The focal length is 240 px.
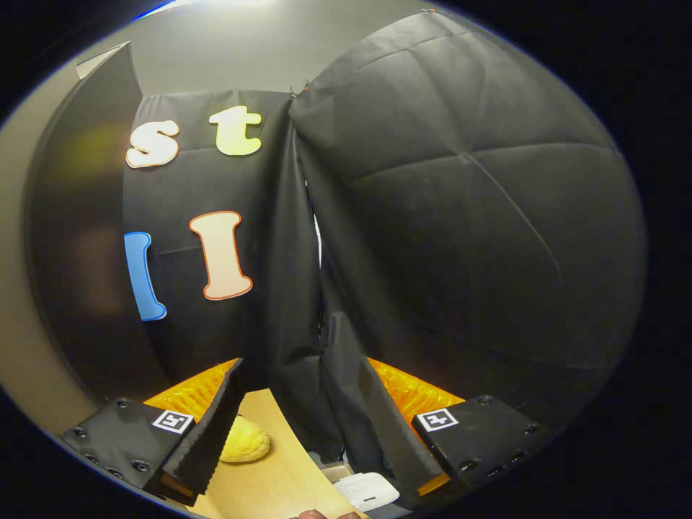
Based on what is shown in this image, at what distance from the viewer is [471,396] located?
350mm

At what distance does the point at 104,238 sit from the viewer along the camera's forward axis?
0.23 m

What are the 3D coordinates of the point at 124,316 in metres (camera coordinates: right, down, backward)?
(-0.421, 0.126, -0.280)

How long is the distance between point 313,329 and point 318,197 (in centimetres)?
49.9

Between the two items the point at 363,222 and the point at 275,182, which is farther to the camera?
the point at 275,182

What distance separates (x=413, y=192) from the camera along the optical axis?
0.40m

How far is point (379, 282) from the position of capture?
0.56m

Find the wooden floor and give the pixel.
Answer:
(272,476)

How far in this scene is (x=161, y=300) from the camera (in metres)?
0.49

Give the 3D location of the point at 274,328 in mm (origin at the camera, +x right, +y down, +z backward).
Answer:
(-235, 265, -721)

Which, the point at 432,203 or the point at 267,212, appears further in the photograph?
the point at 267,212

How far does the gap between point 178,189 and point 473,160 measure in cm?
72.2

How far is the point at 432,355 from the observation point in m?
0.45

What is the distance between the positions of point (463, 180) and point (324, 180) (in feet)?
1.45

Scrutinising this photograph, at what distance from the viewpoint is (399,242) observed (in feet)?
1.54

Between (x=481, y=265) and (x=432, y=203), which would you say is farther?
(x=432, y=203)

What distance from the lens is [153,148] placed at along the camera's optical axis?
44.7cm

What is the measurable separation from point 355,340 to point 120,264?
27.94 inches
